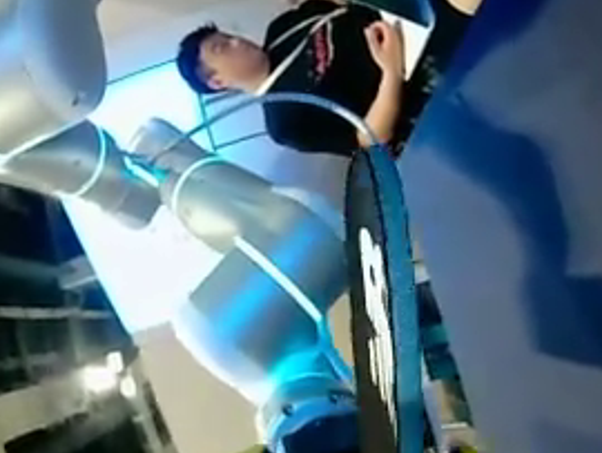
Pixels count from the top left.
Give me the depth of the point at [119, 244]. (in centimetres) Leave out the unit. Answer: 178.3
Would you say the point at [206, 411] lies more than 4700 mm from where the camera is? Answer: No.
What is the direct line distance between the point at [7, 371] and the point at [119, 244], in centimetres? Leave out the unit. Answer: 496.3
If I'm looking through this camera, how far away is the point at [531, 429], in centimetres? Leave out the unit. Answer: 59.2
